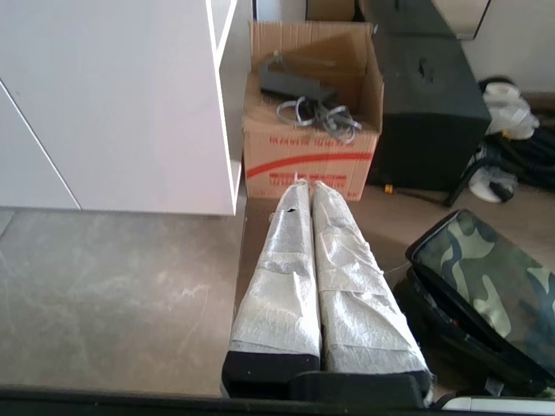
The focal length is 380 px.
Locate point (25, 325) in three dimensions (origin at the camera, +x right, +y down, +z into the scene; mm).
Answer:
(-532, 247, 775)

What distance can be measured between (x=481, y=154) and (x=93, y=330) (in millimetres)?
1076

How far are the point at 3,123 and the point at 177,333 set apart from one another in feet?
1.662

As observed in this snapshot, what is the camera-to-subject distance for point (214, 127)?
643 millimetres

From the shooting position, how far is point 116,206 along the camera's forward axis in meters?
0.831

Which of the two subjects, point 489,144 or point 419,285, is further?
point 489,144

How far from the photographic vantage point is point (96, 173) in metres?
0.744

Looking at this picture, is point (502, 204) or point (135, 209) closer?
point (135, 209)

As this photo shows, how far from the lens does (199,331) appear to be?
30.35 inches

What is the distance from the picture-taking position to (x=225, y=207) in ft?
2.689

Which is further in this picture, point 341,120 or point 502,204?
point 502,204

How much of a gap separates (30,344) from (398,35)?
3.889 ft

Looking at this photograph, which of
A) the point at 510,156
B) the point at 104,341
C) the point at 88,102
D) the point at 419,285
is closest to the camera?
the point at 88,102

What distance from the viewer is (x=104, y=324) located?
77.5 cm

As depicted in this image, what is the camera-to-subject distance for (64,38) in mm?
526

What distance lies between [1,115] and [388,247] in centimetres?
83.6

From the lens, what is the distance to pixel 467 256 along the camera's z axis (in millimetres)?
683

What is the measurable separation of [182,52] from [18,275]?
2.217ft

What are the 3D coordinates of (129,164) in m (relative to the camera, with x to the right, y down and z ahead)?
(-0.285, -0.084, 0.722)

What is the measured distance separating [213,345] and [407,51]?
88.9 centimetres

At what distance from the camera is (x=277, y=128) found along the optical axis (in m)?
0.827

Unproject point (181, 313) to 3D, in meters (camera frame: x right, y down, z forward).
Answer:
(-0.205, 0.228, 0.796)

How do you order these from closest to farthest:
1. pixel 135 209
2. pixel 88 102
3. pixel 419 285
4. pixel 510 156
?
pixel 88 102
pixel 419 285
pixel 135 209
pixel 510 156
